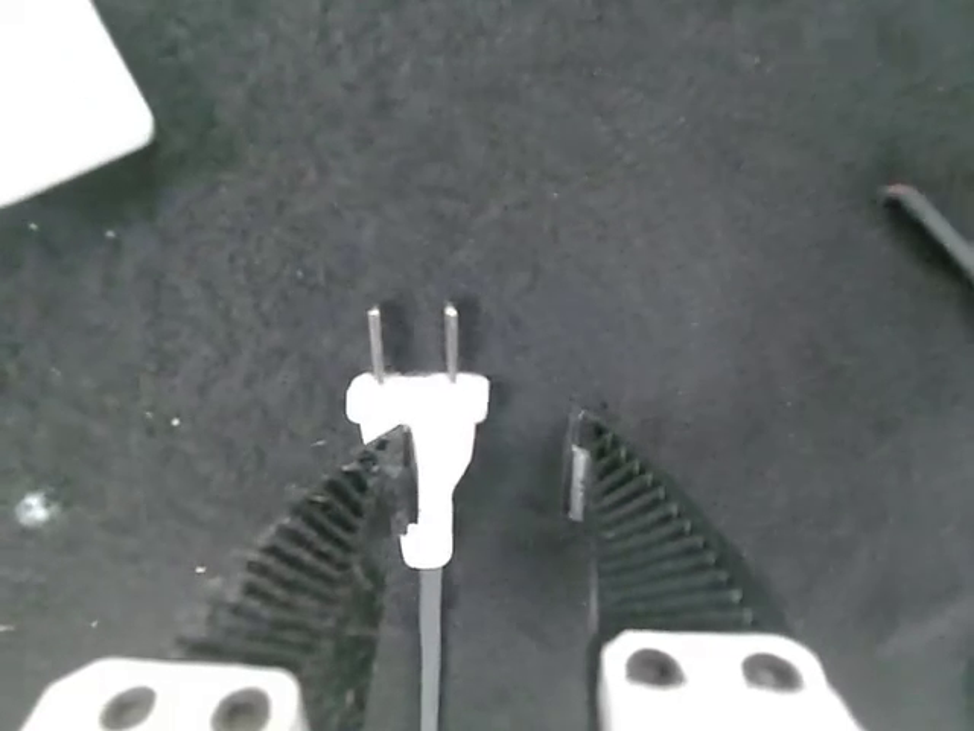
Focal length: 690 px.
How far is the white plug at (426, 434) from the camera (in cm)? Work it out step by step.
Real size ≈ 2.3 cm
Edges: (347, 415), (471, 446)
Size in pixels = √((471 − 347)² + (446 − 415)²) = 128 px
Distance from the camera = focal length × real size / size in pixels = 690 × 2.3 / 128 = 12.4 cm
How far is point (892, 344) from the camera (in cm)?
13.0
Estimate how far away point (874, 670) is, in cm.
16.4
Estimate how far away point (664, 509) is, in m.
0.100
